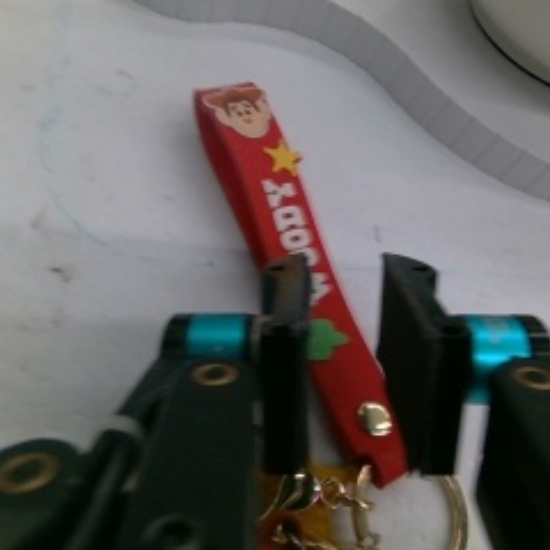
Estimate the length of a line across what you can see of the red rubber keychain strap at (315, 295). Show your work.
True span ≈ 9.1 cm
Edge pixels: (224, 87), (395, 478)
Apparent span = √((395 - 224)² + (478 - 87)²) = 427 px
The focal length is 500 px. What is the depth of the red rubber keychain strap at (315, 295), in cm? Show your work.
Distance = focal length × true span / apparent span = 500 × 9.1 / 427 = 10.7 cm
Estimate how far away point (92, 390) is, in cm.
10.5
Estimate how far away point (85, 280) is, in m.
0.115
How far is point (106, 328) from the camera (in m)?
0.112
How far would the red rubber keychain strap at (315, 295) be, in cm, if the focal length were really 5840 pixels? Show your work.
Distance = focal length × true span / apparent span = 5840 × 9.1 / 427 = 124.5 cm
